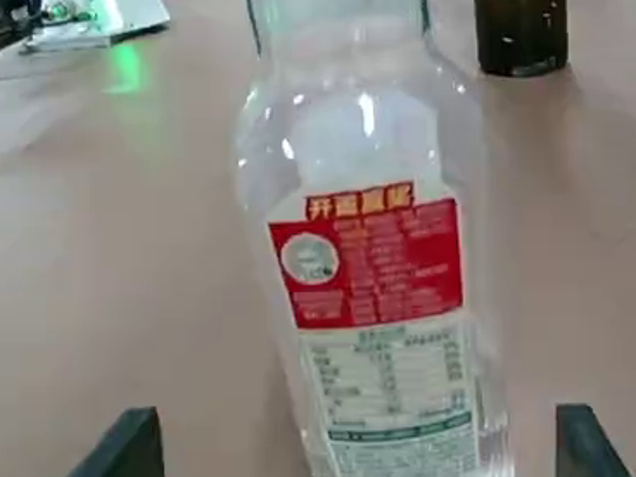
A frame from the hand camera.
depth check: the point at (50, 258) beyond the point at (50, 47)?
No.
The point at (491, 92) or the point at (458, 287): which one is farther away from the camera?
Looks like the point at (491, 92).
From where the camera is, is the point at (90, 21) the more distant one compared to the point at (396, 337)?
Yes.
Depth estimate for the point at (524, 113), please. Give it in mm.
The point at (524, 113) sits about 508 millimeters away.
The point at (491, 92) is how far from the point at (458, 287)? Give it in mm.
Somewhere around 449 millimeters.
